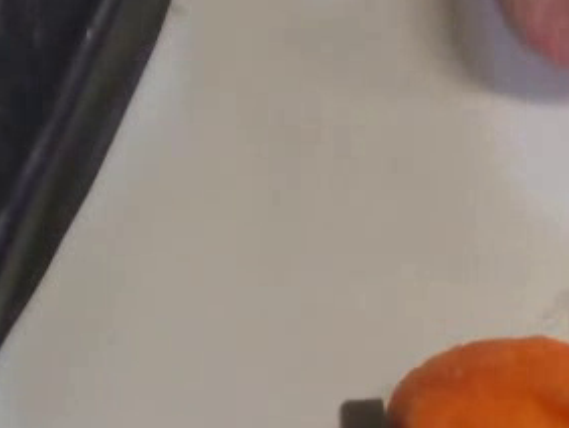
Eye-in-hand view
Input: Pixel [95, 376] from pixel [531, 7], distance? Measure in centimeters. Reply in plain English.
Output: Between pixel [95, 376] and pixel [531, 7], the distance is 13.6cm.
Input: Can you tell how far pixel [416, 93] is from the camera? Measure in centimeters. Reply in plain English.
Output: Looking through the camera, pixel [416, 93] is about 31.0cm away.
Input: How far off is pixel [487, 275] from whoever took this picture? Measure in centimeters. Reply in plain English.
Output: Pixel [487, 275] appears at a camera distance of 29.2cm.
